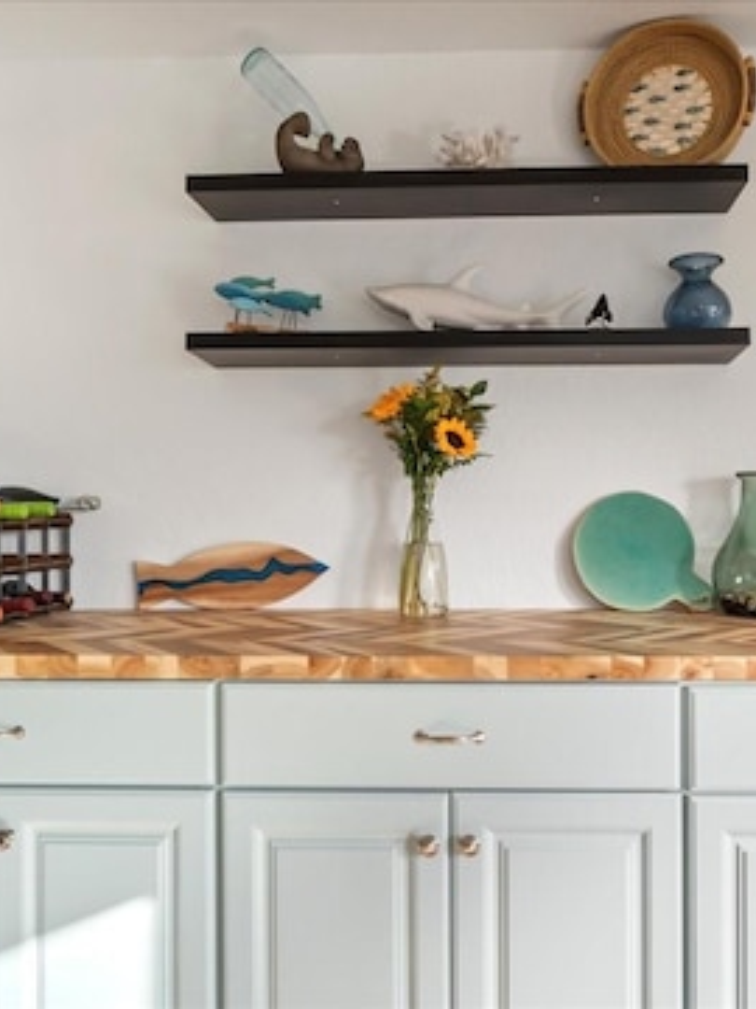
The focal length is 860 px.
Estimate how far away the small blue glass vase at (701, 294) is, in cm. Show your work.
Edges: (697, 251), (697, 329)
True size ≈ 17.6 cm
Apparent size = 329 - 251 = 78 px
Depth = focal length · true size / apparent size = 860 · 17.6 / 78 = 194.1 cm
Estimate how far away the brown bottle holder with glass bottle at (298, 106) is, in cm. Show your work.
Edges: (246, 52), (361, 171)
True size ≈ 37.2 cm
Apparent size = √((361 - 246)² + (171 - 52)²) = 165 px
Depth = focal length · true size / apparent size = 860 · 37.2 / 165 = 193.9 cm
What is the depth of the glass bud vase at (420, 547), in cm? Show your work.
Edges: (422, 476), (422, 619)
True size ≈ 32.5 cm
Apparent size = 619 - 476 = 143 px
Depth = focal length · true size / apparent size = 860 · 32.5 / 143 = 195.5 cm
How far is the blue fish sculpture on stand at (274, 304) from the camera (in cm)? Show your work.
Edges: (216, 296), (322, 296)
True size ≈ 24.1 cm
Apparent size = 322 - 216 = 106 px
Depth = focal length · true size / apparent size = 860 · 24.1 / 106 = 195.5 cm
